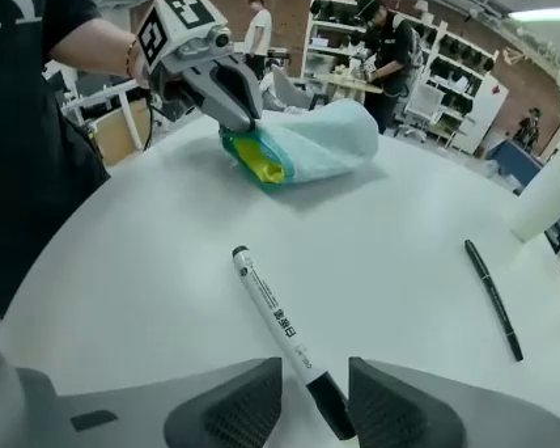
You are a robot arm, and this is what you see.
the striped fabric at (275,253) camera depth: no striped fabric in view
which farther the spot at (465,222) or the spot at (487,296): the spot at (465,222)
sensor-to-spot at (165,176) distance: 0.263 m
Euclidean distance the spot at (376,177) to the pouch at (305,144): 0.112 m
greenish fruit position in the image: no greenish fruit in this image
